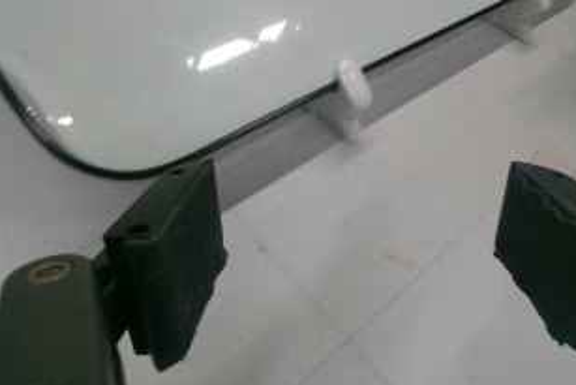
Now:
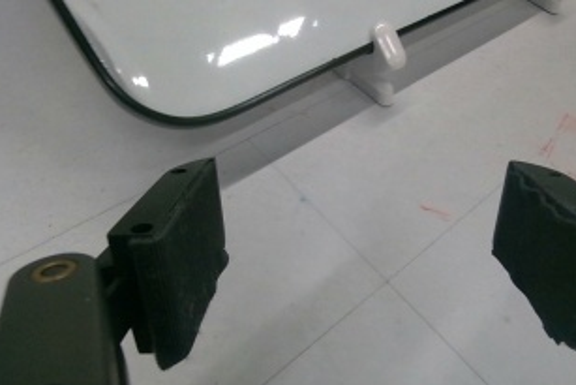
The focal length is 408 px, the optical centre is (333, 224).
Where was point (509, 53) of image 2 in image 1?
[480, 84]
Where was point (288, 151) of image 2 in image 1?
[247, 194]
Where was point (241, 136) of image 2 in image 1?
hidden
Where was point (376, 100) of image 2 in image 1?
[343, 137]
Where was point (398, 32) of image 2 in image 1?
[363, 70]
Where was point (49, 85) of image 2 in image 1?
out of view
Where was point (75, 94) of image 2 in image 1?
[20, 133]
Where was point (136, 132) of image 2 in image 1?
[84, 175]
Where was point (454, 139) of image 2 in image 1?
[423, 179]
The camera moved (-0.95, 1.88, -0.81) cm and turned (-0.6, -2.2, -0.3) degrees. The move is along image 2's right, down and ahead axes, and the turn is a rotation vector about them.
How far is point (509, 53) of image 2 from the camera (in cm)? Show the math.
Same point in image 1: (480, 84)
Lens distortion: small
Without the rotation = (480, 84) rotated by (0.6, 2.2, 0.3) degrees = (499, 78)
Parallax in y = 78 - 53 = 25 px
Pixels from centre = 78 - 224 = -146 px
Depth = (focal length × move down - pixels from centre × move ahead) / parallax = (408 × 1.88 - (-146) × (-0.81)) / 25 = (767.04 - 118.26) / 25 = 648.78 / 25 = 26.0 cm
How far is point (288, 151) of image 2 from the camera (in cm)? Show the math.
Same point in image 1: (247, 194)
Lens distortion: small
Without the rotation = (247, 194) rotated by (0.6, 2.2, 0.3) degrees = (263, 190)
Parallax in y = 190 - 151 = 39 px
Pixels from centre = 190 - 224 = -34 px
Depth = (focal length × move down - pixels from centre × move ahead) / parallax = (408 × 1.88 - (-34) × (-0.81)) / 39 = (767.04 - 27.54) / 39 = 739.5 / 39 = 19.0 cm
